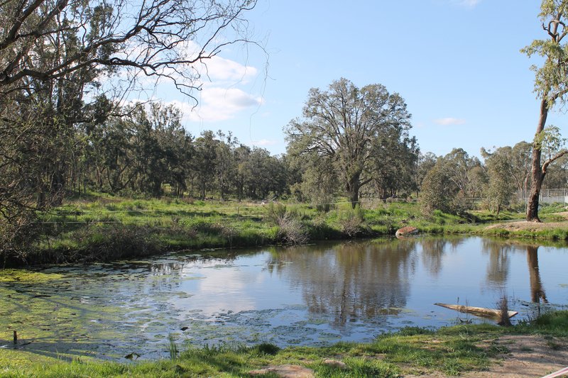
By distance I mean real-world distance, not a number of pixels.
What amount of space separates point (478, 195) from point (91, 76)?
70120mm

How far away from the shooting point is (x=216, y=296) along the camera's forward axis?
12.8 meters

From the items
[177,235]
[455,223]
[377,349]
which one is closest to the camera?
[377,349]

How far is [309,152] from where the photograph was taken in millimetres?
39094

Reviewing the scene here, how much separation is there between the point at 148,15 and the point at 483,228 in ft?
100

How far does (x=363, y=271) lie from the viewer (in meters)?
17.2

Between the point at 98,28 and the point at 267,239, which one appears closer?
the point at 98,28

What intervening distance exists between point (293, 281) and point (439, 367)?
31.8 feet

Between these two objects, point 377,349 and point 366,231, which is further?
point 366,231

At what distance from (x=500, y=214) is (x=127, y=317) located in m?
41.2

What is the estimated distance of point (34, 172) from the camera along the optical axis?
8961 millimetres

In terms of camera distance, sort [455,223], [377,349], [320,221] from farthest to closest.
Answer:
[455,223] > [320,221] > [377,349]

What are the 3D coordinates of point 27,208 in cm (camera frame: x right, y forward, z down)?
(-487, 825, 36)

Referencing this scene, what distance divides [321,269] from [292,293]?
174 inches

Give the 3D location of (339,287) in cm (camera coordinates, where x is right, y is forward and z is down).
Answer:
(179, 1399, 317)

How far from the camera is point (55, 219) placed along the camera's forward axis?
1895cm

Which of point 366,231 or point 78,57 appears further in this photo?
point 366,231

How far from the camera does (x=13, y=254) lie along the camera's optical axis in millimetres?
15875

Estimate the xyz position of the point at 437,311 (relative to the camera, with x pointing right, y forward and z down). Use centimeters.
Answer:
(384, 1092, 308)

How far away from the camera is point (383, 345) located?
6.82 metres

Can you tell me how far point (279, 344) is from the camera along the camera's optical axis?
8.05m

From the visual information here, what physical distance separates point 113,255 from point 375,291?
1159cm

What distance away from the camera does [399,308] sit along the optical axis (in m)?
11.3
